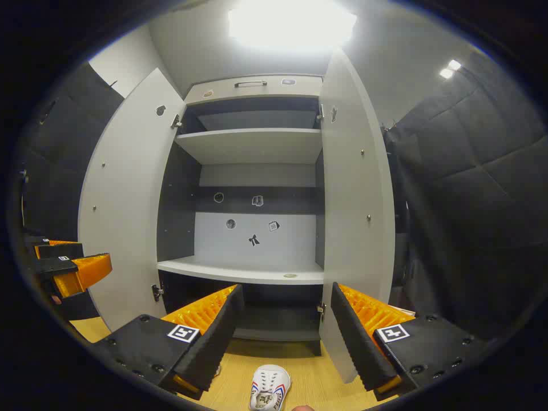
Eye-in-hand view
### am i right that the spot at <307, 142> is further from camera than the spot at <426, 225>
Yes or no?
no

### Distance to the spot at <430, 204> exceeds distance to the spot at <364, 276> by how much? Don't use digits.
five hundred twenty-five millimetres

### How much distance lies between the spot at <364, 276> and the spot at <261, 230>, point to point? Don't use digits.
five hundred thirty millimetres

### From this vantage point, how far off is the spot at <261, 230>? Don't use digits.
six hundred eighty-six millimetres

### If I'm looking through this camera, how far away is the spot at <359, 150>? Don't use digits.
two hundred sixteen millimetres

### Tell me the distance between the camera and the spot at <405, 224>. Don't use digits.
nine hundred nine millimetres

